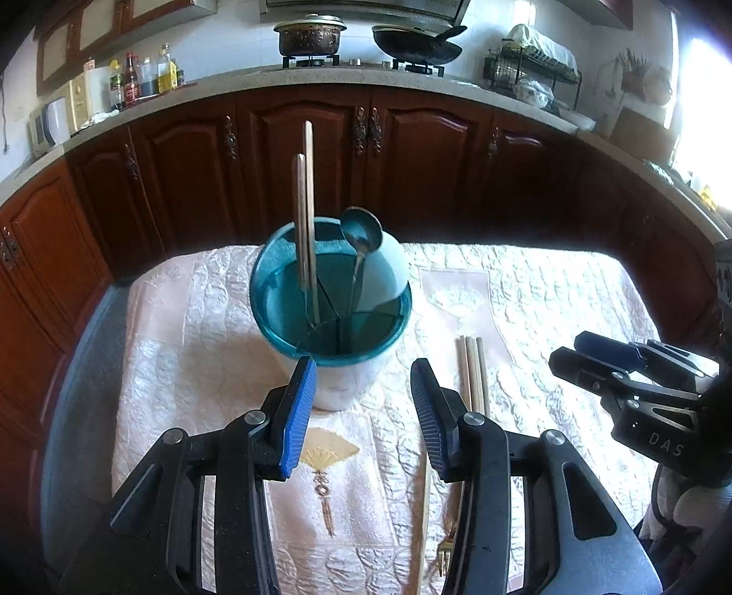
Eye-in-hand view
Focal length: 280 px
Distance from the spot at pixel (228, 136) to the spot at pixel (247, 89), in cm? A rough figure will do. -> 16 centimetres
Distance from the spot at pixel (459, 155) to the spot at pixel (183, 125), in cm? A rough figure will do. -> 89 centimetres
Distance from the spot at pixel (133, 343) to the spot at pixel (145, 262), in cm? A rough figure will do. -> 94 centimetres
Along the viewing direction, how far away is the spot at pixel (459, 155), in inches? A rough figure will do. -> 32 inches
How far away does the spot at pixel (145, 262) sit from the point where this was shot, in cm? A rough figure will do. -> 91 centimetres
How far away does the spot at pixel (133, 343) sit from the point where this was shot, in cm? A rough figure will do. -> 25 centimetres
